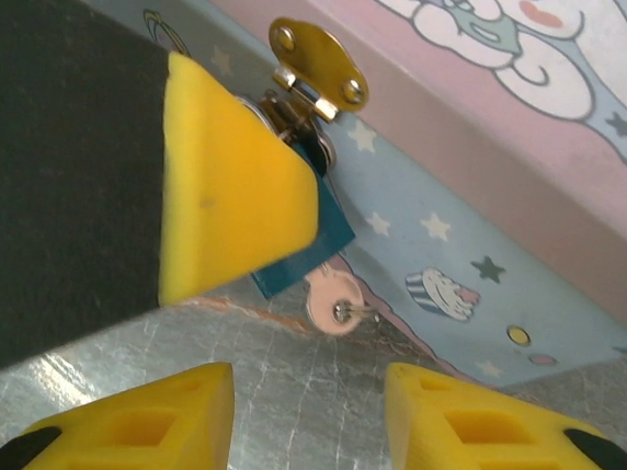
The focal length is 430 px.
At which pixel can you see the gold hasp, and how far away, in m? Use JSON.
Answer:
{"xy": [318, 64], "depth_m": 0.077}

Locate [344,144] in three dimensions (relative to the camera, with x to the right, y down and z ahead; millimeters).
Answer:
(6, -19, 89)

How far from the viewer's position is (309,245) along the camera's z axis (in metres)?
0.088

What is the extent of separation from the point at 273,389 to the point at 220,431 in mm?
91

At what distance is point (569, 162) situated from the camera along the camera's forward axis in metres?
0.064

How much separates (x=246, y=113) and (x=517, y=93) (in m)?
0.044

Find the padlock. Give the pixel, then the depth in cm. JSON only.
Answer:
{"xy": [321, 231], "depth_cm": 9.1}

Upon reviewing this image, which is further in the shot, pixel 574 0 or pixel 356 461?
pixel 356 461

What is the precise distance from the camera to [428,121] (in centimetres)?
7.1

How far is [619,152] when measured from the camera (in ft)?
0.218

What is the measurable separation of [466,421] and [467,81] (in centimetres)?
5.6

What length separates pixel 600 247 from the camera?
66 mm

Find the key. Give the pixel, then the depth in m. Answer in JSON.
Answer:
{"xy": [332, 297], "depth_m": 0.095}

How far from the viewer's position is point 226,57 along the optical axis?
9.8 centimetres

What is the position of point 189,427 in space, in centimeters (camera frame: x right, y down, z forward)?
(-1.9, 2.9, 6.6)

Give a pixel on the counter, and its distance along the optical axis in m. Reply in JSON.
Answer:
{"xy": [316, 401], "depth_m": 0.171}

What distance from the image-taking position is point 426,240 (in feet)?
0.308

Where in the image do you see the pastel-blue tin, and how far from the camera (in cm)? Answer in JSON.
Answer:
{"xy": [480, 215], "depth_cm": 7.8}

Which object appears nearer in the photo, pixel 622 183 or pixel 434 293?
pixel 622 183

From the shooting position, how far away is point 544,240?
7.2 cm
